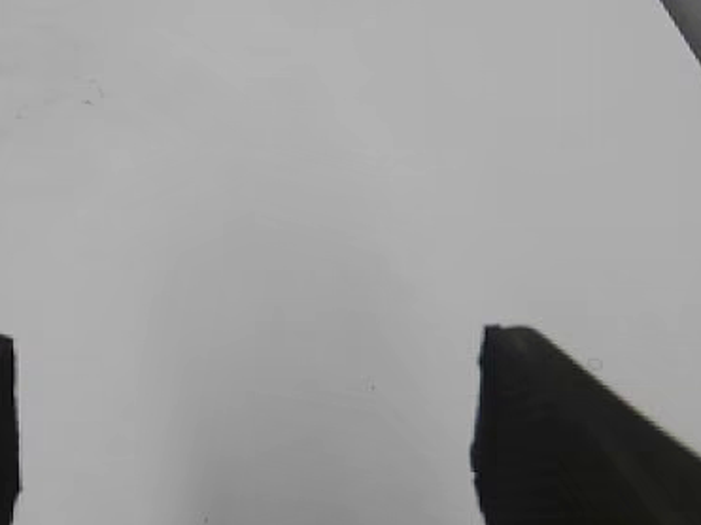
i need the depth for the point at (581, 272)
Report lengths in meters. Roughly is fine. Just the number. 0.45
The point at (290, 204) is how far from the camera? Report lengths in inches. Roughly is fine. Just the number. 18
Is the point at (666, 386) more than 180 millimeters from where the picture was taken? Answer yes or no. yes
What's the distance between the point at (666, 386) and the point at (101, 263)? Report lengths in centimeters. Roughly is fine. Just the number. 26
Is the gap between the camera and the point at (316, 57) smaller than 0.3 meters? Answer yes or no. no
